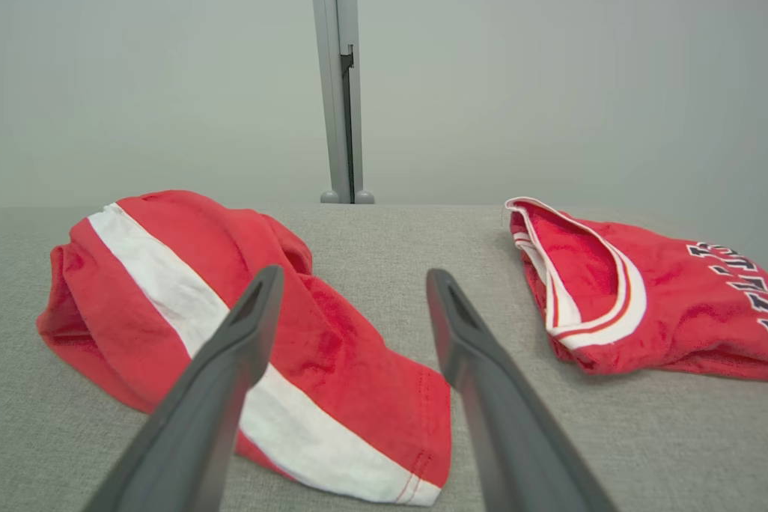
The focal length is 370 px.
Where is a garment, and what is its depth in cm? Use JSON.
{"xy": [346, 410], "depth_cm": 18.9}
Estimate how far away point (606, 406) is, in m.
0.21
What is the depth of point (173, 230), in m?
0.24
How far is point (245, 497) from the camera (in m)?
0.18
